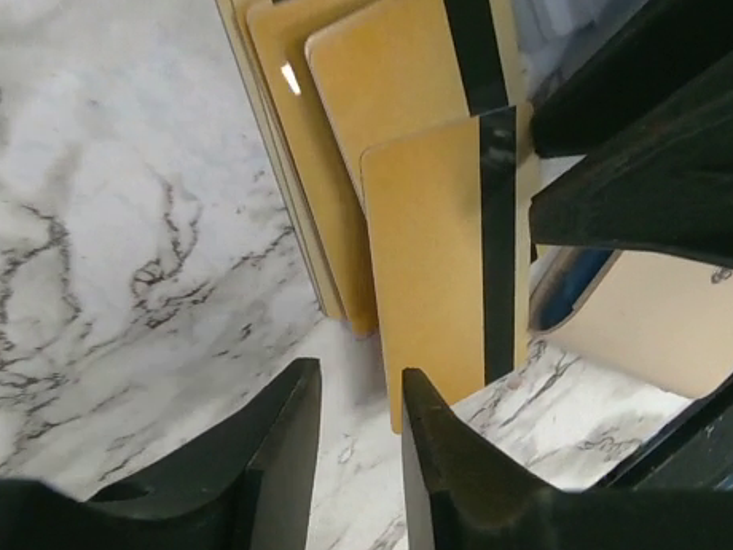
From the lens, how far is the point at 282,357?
0.17 m

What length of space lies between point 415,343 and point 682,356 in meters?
0.11

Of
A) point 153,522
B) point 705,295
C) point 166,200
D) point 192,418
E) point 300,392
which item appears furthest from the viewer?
point 705,295

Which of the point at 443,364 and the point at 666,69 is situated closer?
the point at 666,69

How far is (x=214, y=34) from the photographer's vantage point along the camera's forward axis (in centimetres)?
12.9

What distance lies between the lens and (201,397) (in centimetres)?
16.4

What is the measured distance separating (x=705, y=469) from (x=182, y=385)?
28.4 centimetres

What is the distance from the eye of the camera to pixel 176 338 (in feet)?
0.51

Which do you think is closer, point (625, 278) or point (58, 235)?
point (58, 235)

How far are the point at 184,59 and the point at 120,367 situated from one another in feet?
0.24

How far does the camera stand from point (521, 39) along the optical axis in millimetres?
158

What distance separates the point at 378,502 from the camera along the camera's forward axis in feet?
0.70

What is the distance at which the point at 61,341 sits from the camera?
14.2 centimetres

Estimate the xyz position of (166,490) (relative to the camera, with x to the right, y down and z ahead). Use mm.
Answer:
(-24, 26, 73)

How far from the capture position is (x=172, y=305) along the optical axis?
0.15 metres

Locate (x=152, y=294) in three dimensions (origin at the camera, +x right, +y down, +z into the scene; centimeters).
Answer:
(-5.0, 0.5, 14.7)

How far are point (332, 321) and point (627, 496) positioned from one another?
142 mm

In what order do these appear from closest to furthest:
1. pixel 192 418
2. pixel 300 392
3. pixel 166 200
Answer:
pixel 300 392
pixel 166 200
pixel 192 418

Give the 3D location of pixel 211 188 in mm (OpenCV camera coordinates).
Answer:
(-35, -19, 142)

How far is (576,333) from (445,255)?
5.7cm

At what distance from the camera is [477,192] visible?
16.3 centimetres

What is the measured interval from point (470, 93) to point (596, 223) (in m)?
0.04
